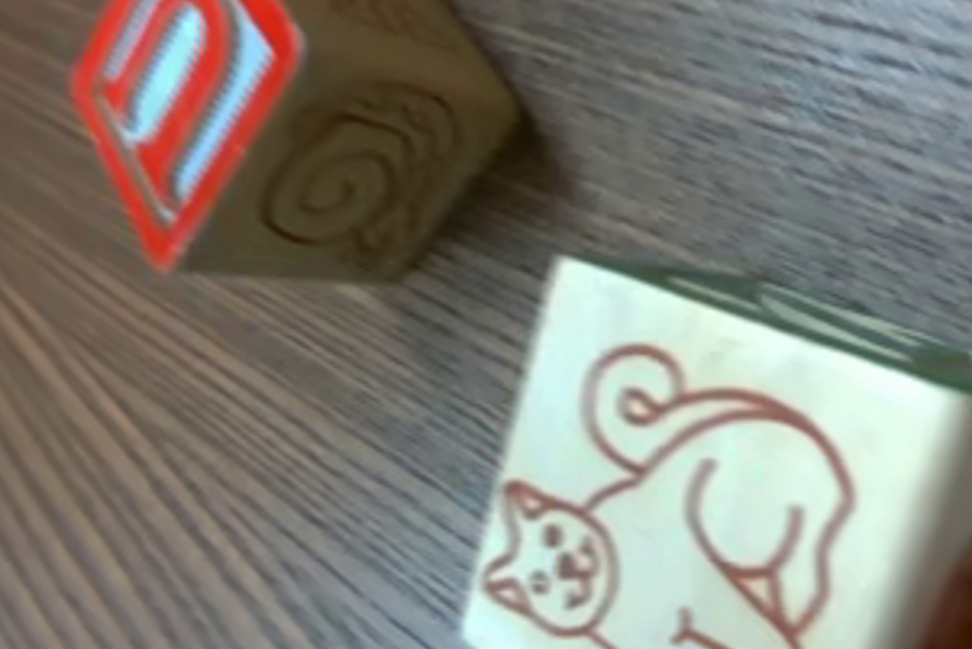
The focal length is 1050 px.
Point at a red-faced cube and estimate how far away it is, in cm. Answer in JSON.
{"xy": [301, 111], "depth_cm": 9.5}
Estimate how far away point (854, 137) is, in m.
0.09
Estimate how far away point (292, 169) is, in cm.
10.0
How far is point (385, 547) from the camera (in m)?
0.13
